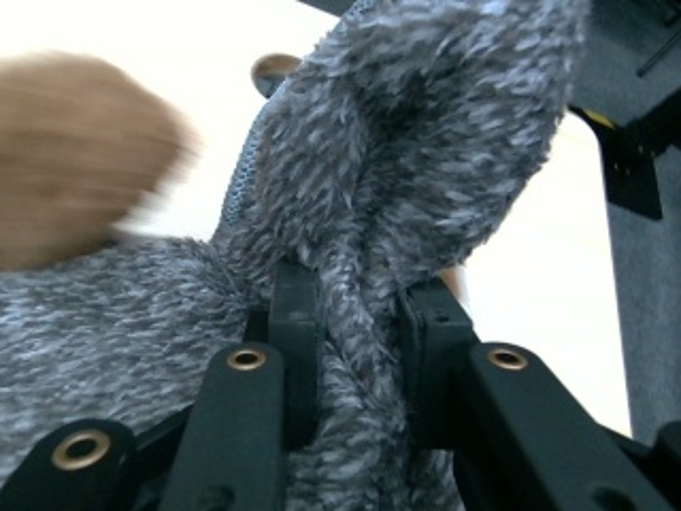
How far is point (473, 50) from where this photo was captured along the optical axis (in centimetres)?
7.6

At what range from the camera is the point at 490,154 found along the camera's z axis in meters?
0.081

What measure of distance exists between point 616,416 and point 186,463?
293mm

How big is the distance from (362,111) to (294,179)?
0.018m

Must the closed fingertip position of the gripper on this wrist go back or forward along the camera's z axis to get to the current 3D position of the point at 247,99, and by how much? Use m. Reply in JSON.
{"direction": "forward", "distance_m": 0.181}

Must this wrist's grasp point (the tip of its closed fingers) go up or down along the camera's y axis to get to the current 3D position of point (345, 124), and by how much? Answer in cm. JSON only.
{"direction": "up", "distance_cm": 3.0}

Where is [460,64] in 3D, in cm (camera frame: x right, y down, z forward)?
(2.0, -3.1, 7.7)

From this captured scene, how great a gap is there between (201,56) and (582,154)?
29.6 cm

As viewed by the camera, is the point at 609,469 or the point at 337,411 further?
the point at 337,411

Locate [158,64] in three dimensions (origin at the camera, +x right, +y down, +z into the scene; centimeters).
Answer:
(-11.5, -12.0, 28.3)

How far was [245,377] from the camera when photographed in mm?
67

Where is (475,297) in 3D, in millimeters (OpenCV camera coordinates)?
(80, 25, 281)

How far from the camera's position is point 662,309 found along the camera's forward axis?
1.279 meters

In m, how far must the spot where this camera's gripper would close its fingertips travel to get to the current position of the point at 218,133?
0.196

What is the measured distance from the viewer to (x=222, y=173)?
0.864 feet

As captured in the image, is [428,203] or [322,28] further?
[322,28]

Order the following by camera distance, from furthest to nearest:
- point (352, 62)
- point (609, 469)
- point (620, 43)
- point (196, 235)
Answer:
1. point (620, 43)
2. point (196, 235)
3. point (352, 62)
4. point (609, 469)

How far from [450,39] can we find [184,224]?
0.640 feet

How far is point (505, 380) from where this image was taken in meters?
0.068

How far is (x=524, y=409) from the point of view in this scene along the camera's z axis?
0.062m

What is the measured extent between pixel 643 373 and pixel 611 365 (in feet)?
3.478

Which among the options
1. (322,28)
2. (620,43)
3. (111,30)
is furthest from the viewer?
(620,43)

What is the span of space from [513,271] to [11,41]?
0.334 meters

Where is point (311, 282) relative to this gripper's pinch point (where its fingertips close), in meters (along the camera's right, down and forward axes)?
(-0.007, -0.001, -0.025)

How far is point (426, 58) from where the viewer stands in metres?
0.077

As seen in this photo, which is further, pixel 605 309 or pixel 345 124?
pixel 605 309

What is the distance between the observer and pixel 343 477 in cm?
7.5
